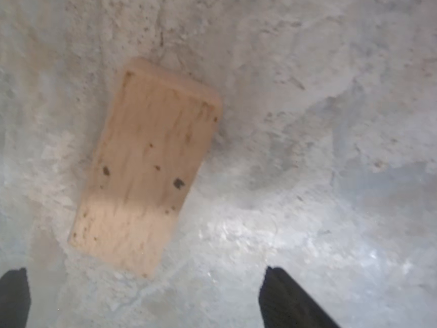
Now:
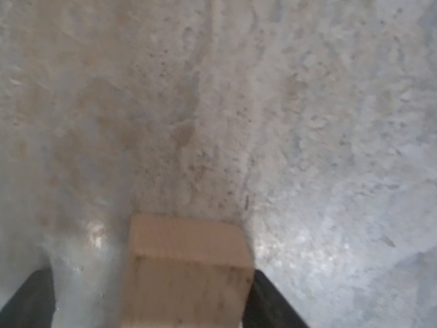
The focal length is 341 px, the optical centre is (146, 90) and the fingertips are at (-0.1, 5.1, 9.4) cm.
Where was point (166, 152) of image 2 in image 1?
out of view
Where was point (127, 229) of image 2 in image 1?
[63, 64]
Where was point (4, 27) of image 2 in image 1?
out of view
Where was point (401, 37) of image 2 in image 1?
out of view
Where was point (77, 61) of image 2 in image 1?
out of view
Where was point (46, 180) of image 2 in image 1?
out of view
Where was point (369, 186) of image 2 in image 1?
[272, 24]
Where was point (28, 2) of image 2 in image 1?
out of view
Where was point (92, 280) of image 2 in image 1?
[37, 112]
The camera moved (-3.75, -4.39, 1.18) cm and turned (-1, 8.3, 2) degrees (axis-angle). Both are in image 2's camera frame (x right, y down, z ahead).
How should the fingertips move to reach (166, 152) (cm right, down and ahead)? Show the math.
Match in image 1: out of view, so can't triangulate
Estimated depth ~ 8.6 cm
Right of the camera = (x - centre x) * depth / focal length = (166 - 146) * 8.6 / 341 = 0.5 cm
Down from the camera = (y - centre y) * depth / focal length = (152 - 90) * 8.6 / 341 = 1.6 cm
From the fingertips = (right, down, depth) - fingertips = (0.5, 1.6, 8.6) - (-0.1, 5.1, 9.4) = (0.6, -3.5, -0.8) cm
If I closed now, would that point be between the fingertips? no
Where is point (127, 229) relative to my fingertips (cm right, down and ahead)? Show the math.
Match in image 1: (63, 64)
Lens distortion: small
Corrected for the turn = (63, 64) rotated by (1, -8.3, -2) degrees = (7, 61)
Parallax in y = 61 - 229 = -168 px
Pixels from centre = 61 - 90 = -29 px
Depth = (focal length * move down - pixels from centre * move ahead) / parallax = (341 * (-4.39) - (-29) * 1.18) / (-168) = (-1496.99 - (-34.22)) / (-168) = -1462.77 / (-168) = 8.7 cm
Right of the camera ~ -0.5 cm
Down from the camera ~ 3.3 cm
From the fingertips = (right, down, depth) - fingertips = (-0.5, 3.3, 8.7) - (-0.1, 5.1, 9.4) = (-0.4, -1.8, -0.7) cm
If I closed now, would that point be between the fingertips? no
